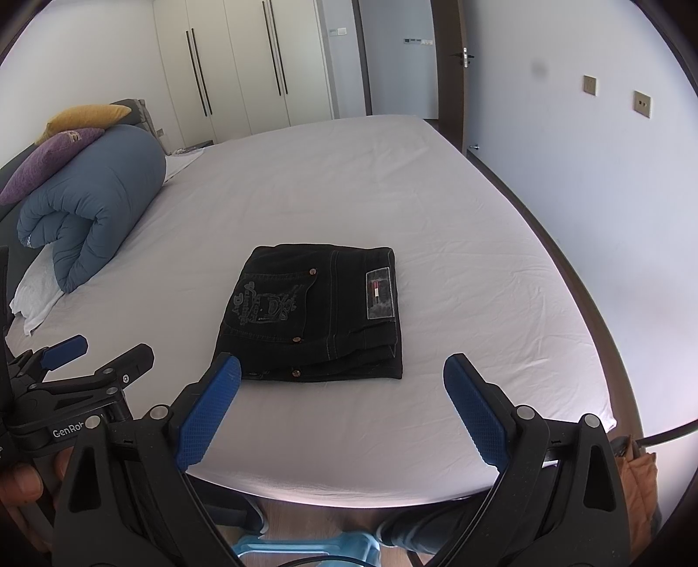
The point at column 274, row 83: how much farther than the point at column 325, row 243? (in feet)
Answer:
4.8 ft
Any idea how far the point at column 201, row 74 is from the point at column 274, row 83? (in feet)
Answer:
2.7 ft
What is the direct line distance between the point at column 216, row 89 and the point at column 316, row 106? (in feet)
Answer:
3.5 ft
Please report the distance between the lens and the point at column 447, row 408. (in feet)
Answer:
0.8 ft
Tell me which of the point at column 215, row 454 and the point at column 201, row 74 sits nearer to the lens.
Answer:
The point at column 215, row 454
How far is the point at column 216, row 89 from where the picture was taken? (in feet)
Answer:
6.4 ft
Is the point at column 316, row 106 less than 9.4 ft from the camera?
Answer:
Yes
